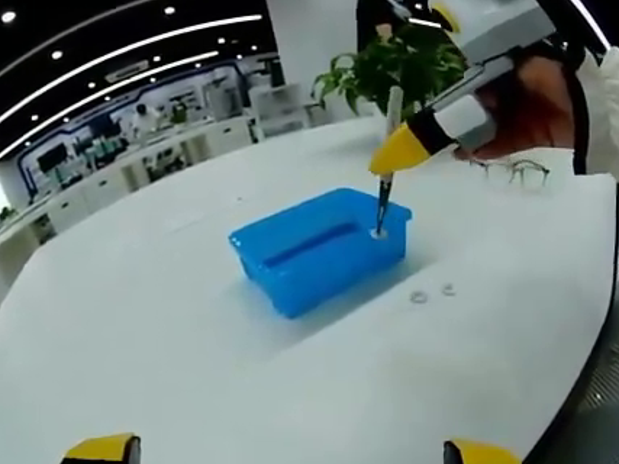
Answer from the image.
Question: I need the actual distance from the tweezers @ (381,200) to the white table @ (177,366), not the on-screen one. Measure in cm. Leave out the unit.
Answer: 23.0

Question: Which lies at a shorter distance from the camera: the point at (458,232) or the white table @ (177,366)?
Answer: white table @ (177,366)

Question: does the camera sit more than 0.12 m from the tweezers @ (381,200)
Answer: yep

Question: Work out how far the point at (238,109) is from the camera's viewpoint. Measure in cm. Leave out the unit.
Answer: 314.7

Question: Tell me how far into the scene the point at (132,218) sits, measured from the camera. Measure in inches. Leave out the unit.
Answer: 27.0

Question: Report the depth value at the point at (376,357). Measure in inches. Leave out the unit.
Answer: 8.7

